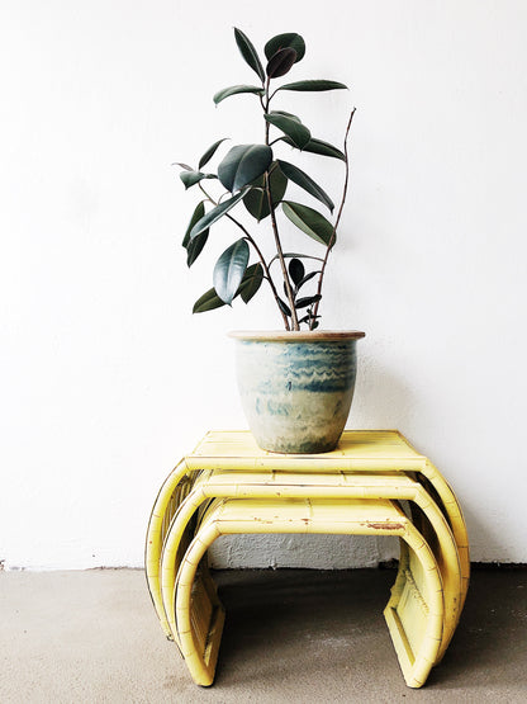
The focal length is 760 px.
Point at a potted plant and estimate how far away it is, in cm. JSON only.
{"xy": [257, 185], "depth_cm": 148.3}
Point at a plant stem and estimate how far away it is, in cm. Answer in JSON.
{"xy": [275, 225], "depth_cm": 147.1}
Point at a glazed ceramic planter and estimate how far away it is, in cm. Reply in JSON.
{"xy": [297, 387], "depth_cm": 137.8}
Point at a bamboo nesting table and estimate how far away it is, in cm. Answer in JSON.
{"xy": [308, 506], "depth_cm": 132.4}
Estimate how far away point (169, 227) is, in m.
1.669
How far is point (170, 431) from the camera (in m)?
1.713
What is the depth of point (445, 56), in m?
1.619
